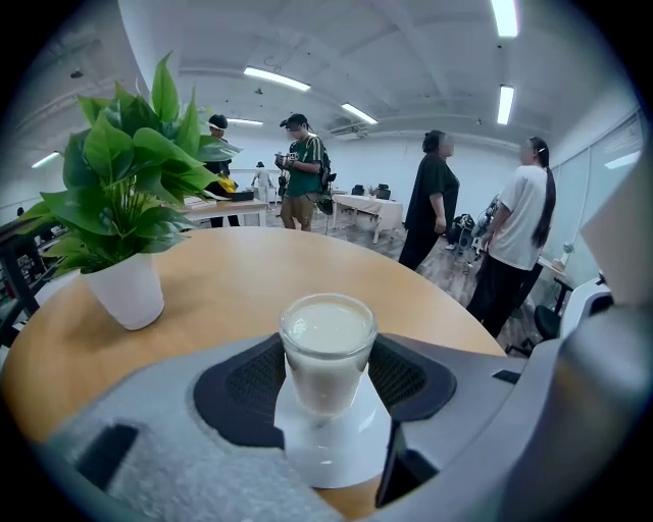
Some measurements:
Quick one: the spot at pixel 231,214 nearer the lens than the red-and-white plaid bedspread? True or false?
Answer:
This image doesn't seem to have a red-and-white plaid bedspread in it.
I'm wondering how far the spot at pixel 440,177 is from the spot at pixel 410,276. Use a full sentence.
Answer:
As the crow flies, the spot at pixel 410,276 to the spot at pixel 440,177 is 1083 mm.
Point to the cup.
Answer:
328,357
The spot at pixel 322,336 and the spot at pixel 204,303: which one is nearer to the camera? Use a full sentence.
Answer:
Of the two, the spot at pixel 322,336 and the spot at pixel 204,303, the one nearest the camera is the spot at pixel 322,336.
